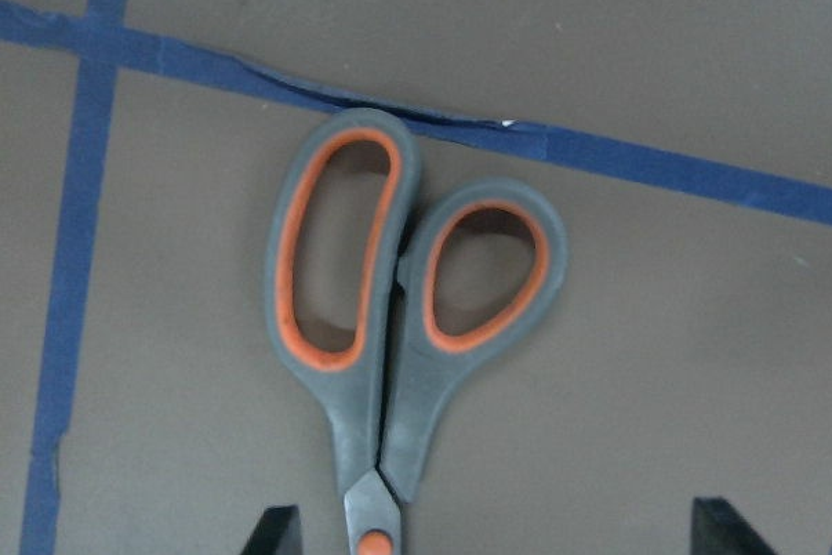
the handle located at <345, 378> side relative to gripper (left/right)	Left.
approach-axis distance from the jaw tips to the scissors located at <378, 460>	2cm.
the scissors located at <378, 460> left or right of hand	Left.
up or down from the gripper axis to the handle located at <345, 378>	Up.
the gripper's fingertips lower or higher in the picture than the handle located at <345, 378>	Lower.
